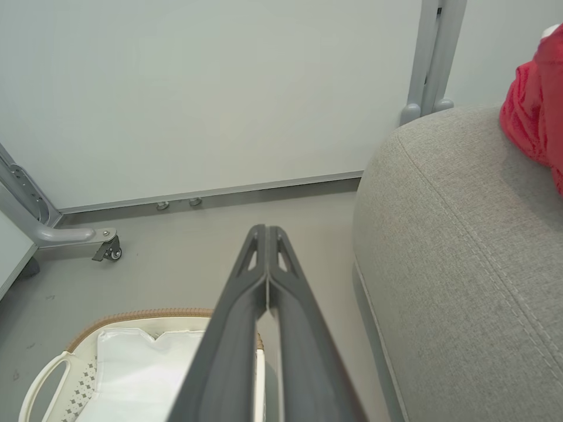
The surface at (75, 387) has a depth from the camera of 391 millimeters.
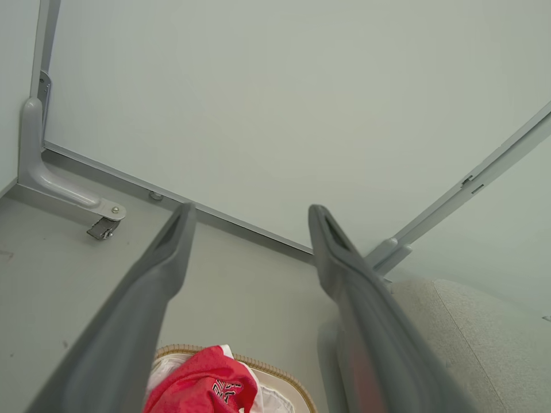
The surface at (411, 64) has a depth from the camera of 564 millimeters.
